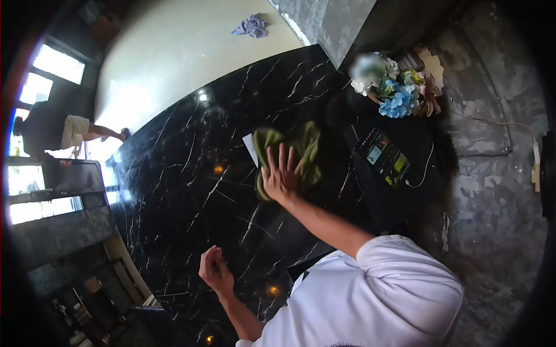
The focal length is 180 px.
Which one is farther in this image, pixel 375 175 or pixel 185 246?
pixel 185 246

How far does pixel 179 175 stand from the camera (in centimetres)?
59.7

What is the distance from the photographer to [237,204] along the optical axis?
0.59m

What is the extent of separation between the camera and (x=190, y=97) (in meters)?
0.59

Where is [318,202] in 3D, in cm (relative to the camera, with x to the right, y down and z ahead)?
(12.3, 8.9, 59.3)

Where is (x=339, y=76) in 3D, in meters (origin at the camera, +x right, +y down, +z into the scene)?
(0.220, -0.387, 0.590)

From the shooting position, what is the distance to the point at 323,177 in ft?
1.93

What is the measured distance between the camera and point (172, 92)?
1387 millimetres

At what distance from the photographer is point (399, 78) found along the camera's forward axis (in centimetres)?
41.6

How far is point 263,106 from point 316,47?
36.4 centimetres

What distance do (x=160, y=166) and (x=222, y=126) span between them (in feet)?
1.02

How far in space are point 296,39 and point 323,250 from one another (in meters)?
1.94

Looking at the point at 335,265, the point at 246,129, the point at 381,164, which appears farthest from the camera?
the point at 246,129

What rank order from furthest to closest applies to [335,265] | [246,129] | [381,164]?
[246,129] > [381,164] > [335,265]

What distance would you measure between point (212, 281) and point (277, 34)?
7.125ft

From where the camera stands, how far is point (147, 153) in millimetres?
598

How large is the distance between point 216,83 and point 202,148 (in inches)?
10.33

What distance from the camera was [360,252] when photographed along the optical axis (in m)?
0.31

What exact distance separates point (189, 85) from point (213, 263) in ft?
5.49

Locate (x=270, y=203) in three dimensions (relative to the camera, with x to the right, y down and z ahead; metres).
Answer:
(-0.042, 0.092, 0.595)

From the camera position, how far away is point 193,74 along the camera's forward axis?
1439 mm

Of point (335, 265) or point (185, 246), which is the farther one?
point (185, 246)

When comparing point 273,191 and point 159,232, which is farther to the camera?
point 159,232
